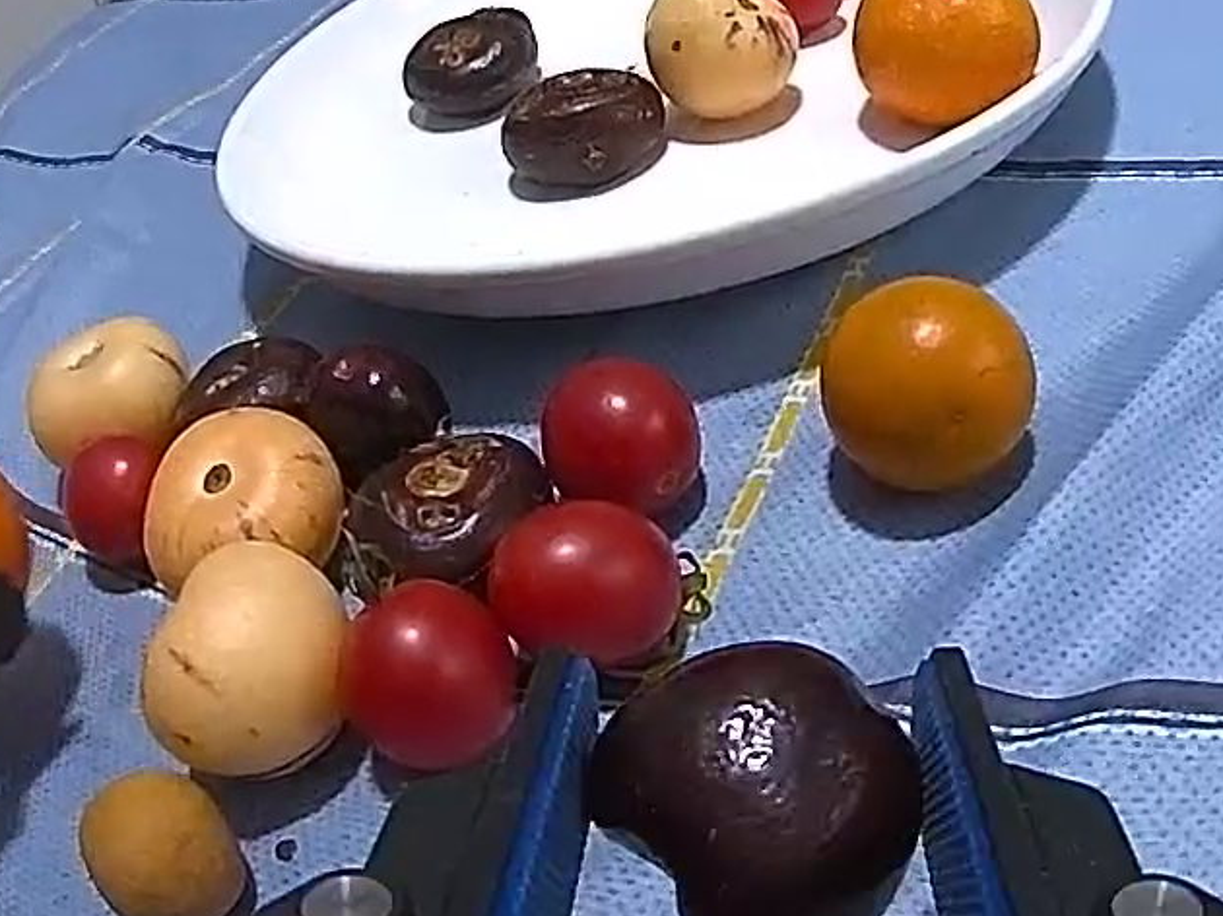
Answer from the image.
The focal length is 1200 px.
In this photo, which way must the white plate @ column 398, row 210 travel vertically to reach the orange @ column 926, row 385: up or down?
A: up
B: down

B

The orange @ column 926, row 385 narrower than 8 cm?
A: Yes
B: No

A

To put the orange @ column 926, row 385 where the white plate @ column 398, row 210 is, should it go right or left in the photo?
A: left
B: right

A

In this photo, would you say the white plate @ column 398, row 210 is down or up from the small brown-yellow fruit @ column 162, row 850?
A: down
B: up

B

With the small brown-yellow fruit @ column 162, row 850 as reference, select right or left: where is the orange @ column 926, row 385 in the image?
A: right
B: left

A

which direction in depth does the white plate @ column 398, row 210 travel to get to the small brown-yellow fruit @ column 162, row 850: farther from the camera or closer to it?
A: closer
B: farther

A

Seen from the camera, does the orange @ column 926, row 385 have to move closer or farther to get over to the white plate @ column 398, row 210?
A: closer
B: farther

B

